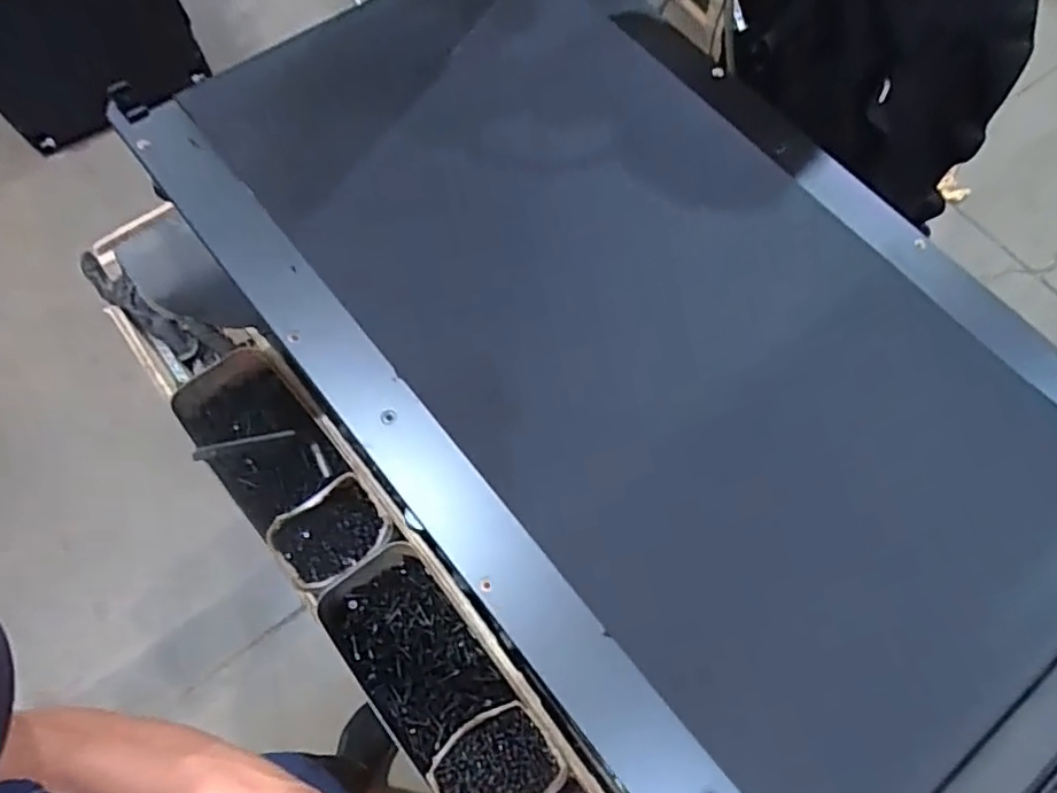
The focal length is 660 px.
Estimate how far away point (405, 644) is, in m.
0.707
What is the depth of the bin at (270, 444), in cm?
78.3
